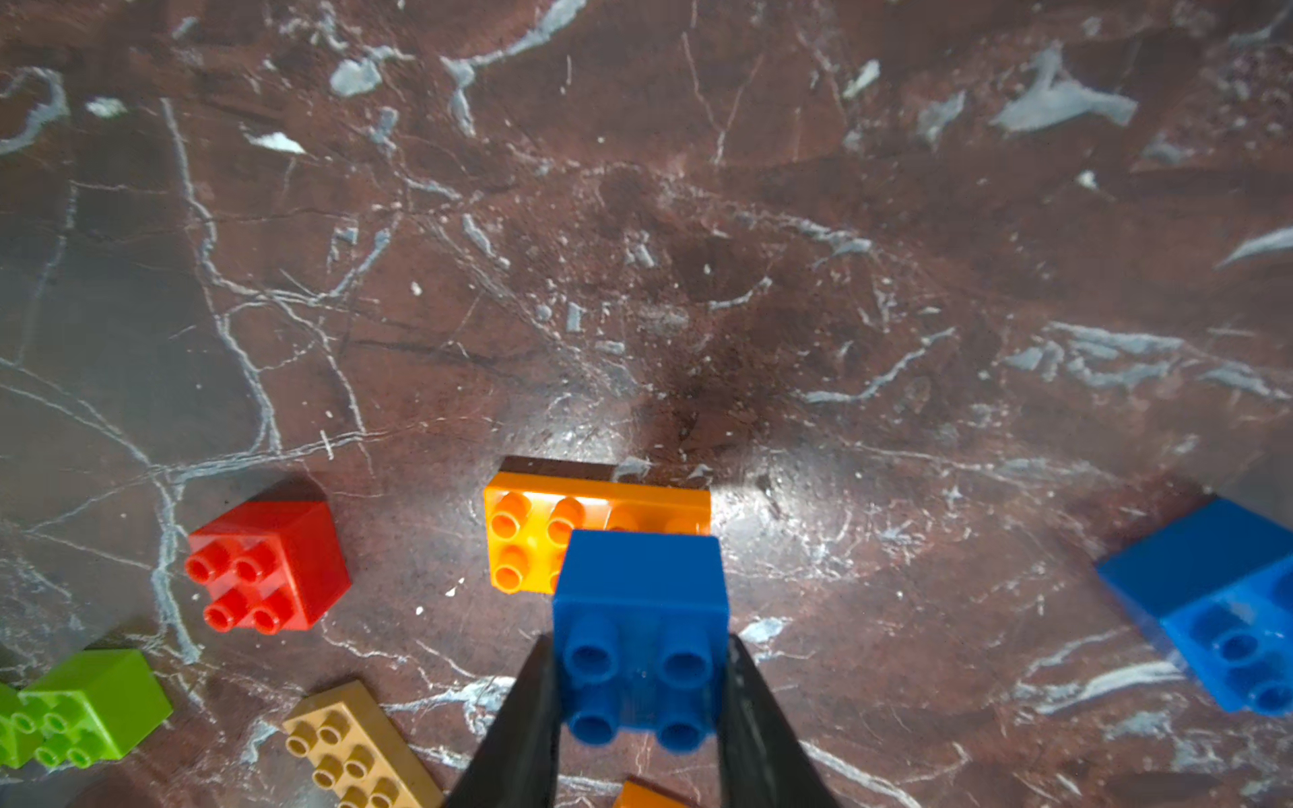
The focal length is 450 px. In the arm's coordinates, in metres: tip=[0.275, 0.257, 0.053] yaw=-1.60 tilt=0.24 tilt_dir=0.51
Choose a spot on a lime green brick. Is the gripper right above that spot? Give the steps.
Lime green brick: pixel (96, 705)
Going straight down, the gripper lands at: (638, 655)
Gap right in the image ≈ -0.207 m
Gap up in the image ≈ -0.075 m
Image right, in the arm's axes = (cos(yaw), sin(yaw)) = (cos(-1.60), sin(-1.60)) = (-0.029, -1.000)
Image up, in the arm's axes = (-sin(yaw), cos(yaw)) = (1.000, -0.029)
Move = gap right × image right + gap up × image up = -0.207 × (-0.029, -1.000) + (-0.075) × (1.000, -0.029) = (-0.069, 0.209) m
Target = tip + move = (0.275, 0.257) + (-0.069, 0.209) = (0.206, 0.466) m
Length of the move = √((-0.069)² + 0.209²) = 0.220 m
Lined up (within 0.02 m)? 0.220 ≥ 0.02, so no
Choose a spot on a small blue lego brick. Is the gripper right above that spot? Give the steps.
Small blue lego brick: pixel (640, 604)
Going straight down, the gripper lands at: (638, 655)
Gap right in the image ≈ 0.001 m
Gap up in the image ≈ 0.019 m
Image right, in the arm's axes = (cos(yaw), sin(yaw)) = (cos(-1.60), sin(-1.60)) = (-0.029, -1.000)
Image up, in the arm's axes = (-sin(yaw), cos(yaw)) = (1.000, -0.029)
Move = gap right × image right + gap up × image up = 0.001 × (-0.029, -1.000) + 0.019 × (1.000, -0.029) = (0.019, -0.002) m
Target = tip + move = (0.275, 0.257) + (0.019, -0.002) = (0.294, 0.255) m
Length of the move = √(0.019² + (-0.002)²) = 0.019 m
Lined up (within 0.02 m)? 0.019 < 0.02, so yes
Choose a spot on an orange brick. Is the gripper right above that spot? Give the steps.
Orange brick: pixel (536, 509)
Going straight down, the gripper lands at: (638, 655)
Gap right in the image ≈ -0.033 m
Gap up in the image ≈ 0.012 m
Image right, in the arm's axes = (cos(yaw), sin(yaw)) = (cos(-1.60), sin(-1.60)) = (-0.029, -1.000)
Image up, in the arm's axes = (-sin(yaw), cos(yaw)) = (1.000, -0.029)
Move = gap right × image right + gap up × image up = -0.033 × (-0.029, -1.000) + 0.012 × (1.000, -0.029) = (0.013, 0.033) m
Target = tip + move = (0.275, 0.257) + (0.013, 0.033) = (0.288, 0.290) m
Length of the move = √(0.013² + 0.033²) = 0.035 m
Lined up (within 0.02 m)? 0.035 ≥ 0.02, so no
